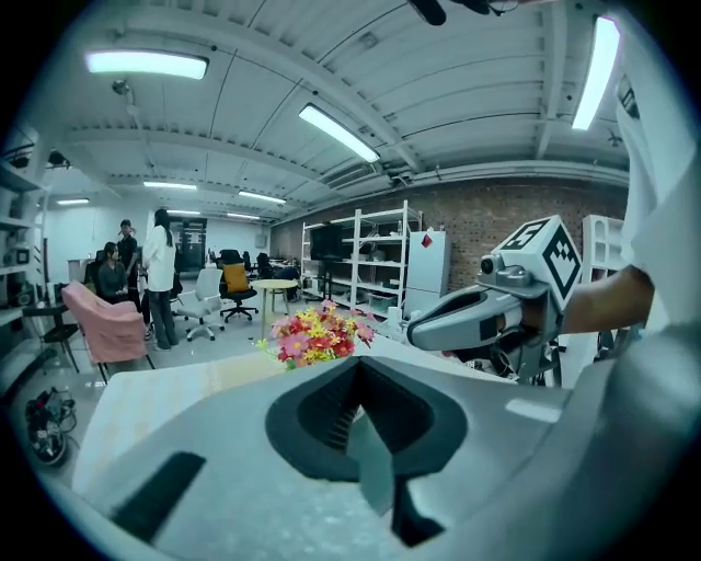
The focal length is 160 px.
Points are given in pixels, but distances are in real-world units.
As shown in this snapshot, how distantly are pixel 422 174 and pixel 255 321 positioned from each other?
3.698 m

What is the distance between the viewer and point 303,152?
251.9 centimetres

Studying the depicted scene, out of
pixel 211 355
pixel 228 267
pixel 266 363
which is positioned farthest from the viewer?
pixel 228 267

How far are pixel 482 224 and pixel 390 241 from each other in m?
1.600

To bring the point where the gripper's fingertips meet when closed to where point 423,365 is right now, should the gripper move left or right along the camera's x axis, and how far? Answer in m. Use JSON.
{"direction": "right", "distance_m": 0.181}

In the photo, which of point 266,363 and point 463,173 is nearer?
point 266,363

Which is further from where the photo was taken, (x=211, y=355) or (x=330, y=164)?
(x=330, y=164)

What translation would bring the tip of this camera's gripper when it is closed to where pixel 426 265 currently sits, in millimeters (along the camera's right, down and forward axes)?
(1029, -239, 2213)

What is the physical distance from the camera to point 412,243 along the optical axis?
2.445m

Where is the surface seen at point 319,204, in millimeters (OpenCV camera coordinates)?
(-1127, -2287, 4810)

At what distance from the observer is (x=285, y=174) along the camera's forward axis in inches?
130.77

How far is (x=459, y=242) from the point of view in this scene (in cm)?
252.3

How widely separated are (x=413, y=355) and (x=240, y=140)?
3572 millimetres

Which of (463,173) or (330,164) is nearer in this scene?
(463,173)

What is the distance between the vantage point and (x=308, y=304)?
142.74 inches

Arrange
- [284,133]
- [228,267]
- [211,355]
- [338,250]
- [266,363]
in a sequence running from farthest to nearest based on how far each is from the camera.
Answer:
[338,250], [228,267], [284,133], [211,355], [266,363]

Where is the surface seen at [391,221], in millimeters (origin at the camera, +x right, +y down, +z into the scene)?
(720, -1141, 3212)

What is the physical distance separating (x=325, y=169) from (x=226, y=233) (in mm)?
4733

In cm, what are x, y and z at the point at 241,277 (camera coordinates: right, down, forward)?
(-199.9, -1.0, 257.3)

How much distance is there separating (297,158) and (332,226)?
5.028 ft

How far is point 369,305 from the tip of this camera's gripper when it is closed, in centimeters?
302.2

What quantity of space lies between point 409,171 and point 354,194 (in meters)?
1.520

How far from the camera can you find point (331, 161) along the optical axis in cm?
283.1

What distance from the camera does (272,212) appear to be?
17.861ft

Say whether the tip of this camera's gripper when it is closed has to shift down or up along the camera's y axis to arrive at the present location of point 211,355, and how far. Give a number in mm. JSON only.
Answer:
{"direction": "down", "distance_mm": 783}

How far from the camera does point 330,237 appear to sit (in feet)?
11.264

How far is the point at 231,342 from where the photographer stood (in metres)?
1.706
